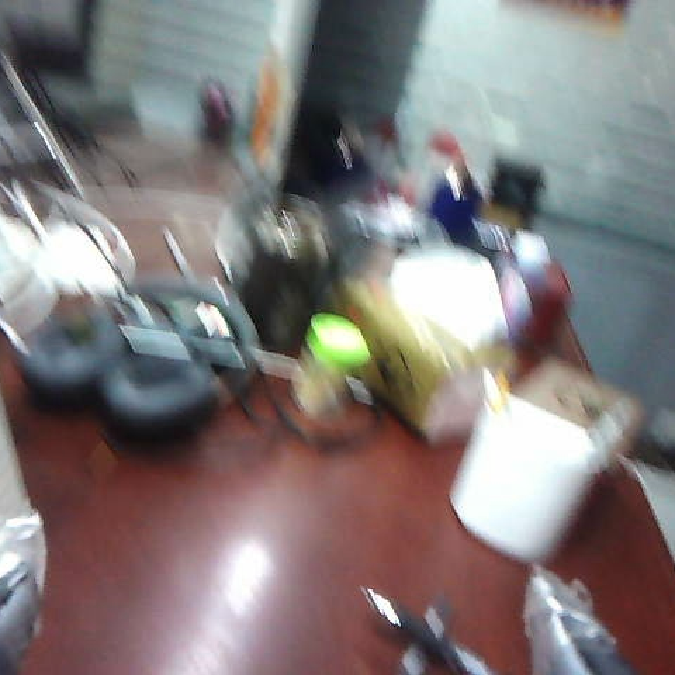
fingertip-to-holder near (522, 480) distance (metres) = 0.404
